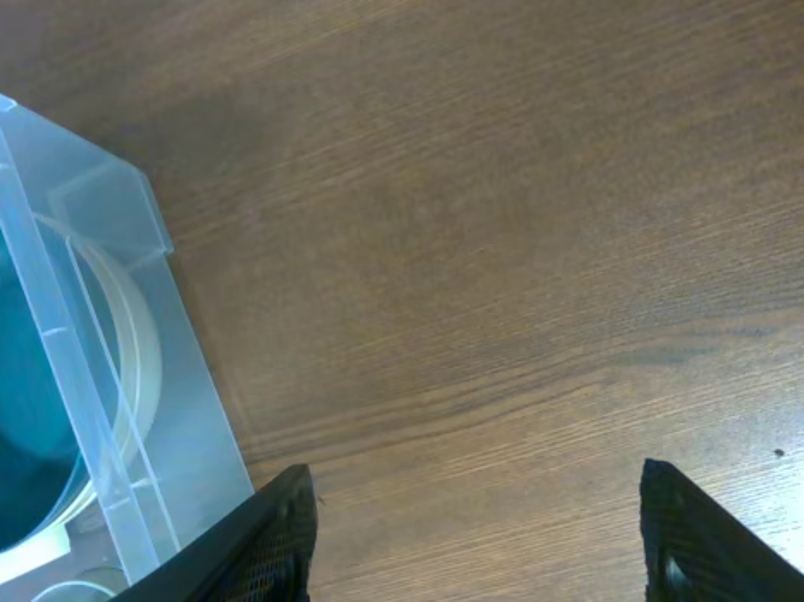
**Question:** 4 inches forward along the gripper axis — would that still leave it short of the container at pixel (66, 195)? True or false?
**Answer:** True.

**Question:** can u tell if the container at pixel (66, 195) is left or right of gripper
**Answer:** Left.

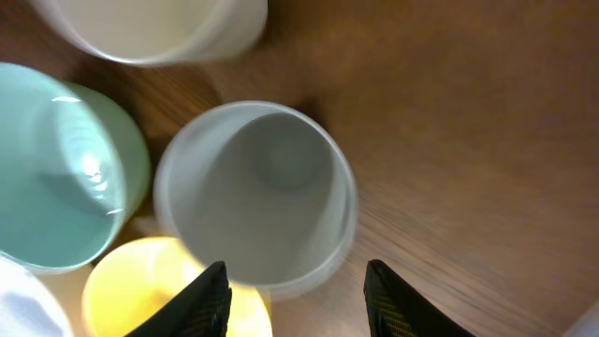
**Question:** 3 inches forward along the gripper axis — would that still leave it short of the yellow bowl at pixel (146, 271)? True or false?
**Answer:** True.

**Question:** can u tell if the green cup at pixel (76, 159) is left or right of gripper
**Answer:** Left.

